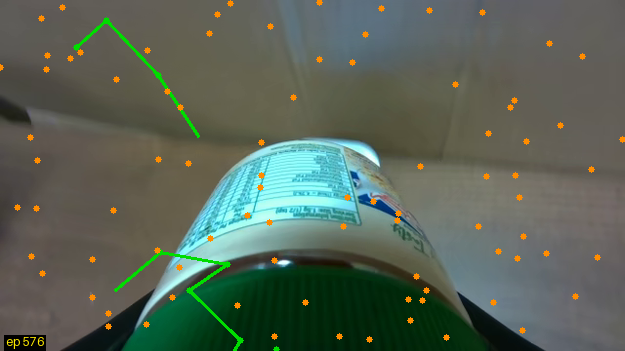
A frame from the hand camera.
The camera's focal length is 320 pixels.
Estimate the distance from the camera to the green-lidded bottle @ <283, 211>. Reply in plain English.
Roughly 7 cm.
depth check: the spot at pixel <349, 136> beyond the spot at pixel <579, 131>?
Yes.
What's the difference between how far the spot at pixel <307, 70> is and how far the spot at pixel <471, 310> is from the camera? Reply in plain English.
Around 22 cm, I think.
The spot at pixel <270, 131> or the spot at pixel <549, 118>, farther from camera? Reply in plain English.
The spot at pixel <270, 131>, by depth.
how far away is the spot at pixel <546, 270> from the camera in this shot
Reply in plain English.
Close to 28 cm.
